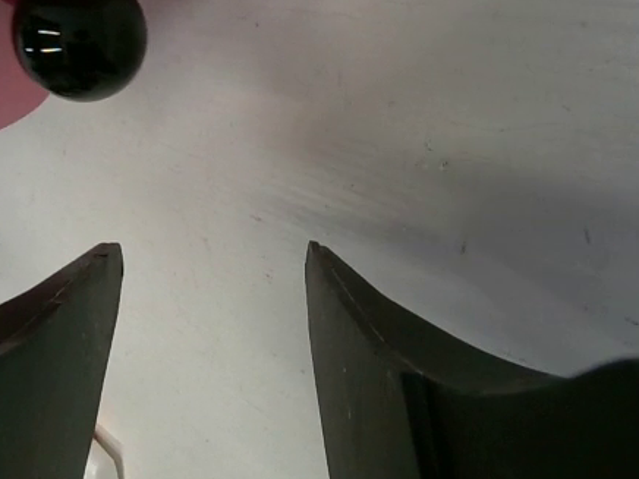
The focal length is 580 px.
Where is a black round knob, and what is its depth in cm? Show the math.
Location: (79, 22)
Edges: (12, 32), (145, 32)
Apparent size = 145 − 12 = 133 px
Actual size ≈ 2.9 cm
Distance from the camera = focal length × actual size / apparent size = 580 × 2.9 / 133 = 12.6 cm
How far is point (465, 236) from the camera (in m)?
0.152
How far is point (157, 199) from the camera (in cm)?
25.2
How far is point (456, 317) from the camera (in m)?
0.158
